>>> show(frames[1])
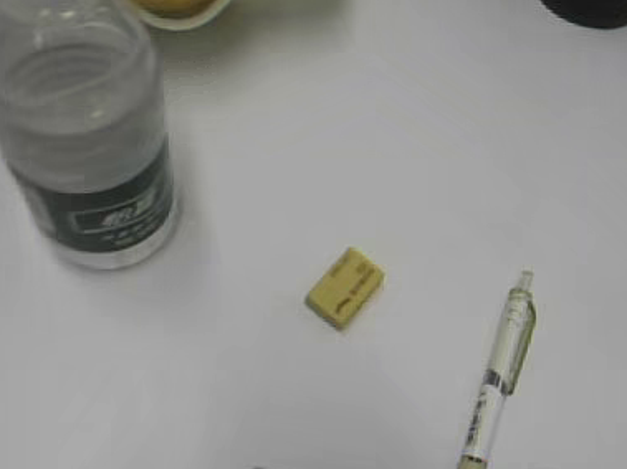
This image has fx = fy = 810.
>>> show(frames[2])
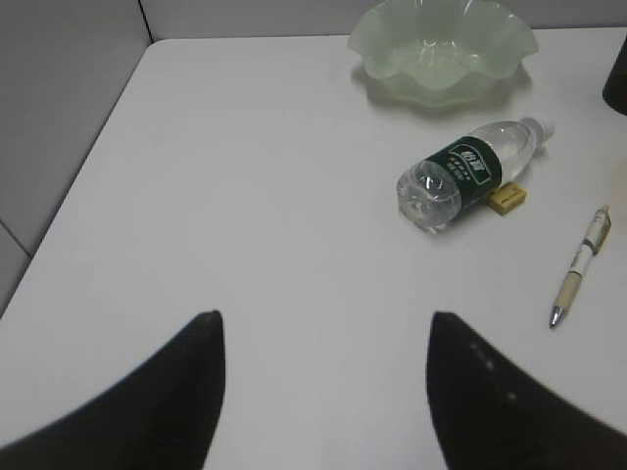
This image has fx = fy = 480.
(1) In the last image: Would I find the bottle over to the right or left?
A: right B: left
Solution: A: right
